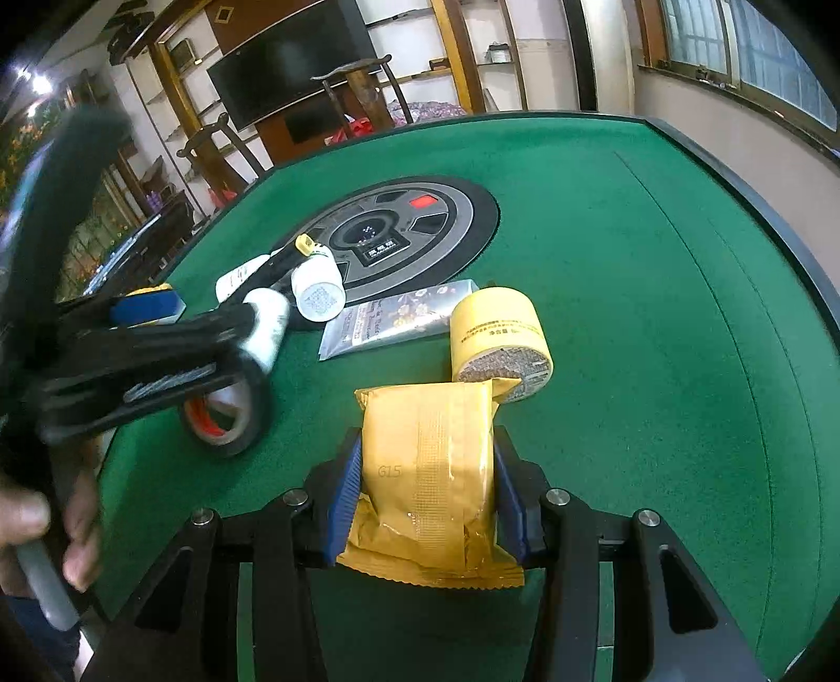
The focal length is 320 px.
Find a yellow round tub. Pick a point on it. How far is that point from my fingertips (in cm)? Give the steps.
Where the fingertips would meet: pixel (422, 444), depth ≈ 12.9 cm
Yellow round tub: pixel (499, 336), depth ≈ 12.2 cm
Forward = object depth - fingertip depth = 12.2 - 12.9 = -0.7 cm
Right of the fingertips ≈ 3.0 cm
Down from the fingertips ≈ -4.4 cm
Distance = √(forward² + right² + down²) = √((-0.7)² + 3.0² + (-4.4)²) = 5.4 cm
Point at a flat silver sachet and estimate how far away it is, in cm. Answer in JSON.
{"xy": [399, 320], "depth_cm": 17.8}
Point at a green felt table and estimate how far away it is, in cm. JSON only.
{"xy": [656, 315], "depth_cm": 14.8}
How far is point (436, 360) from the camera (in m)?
0.17
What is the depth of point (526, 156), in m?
0.32
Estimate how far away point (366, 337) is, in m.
0.18
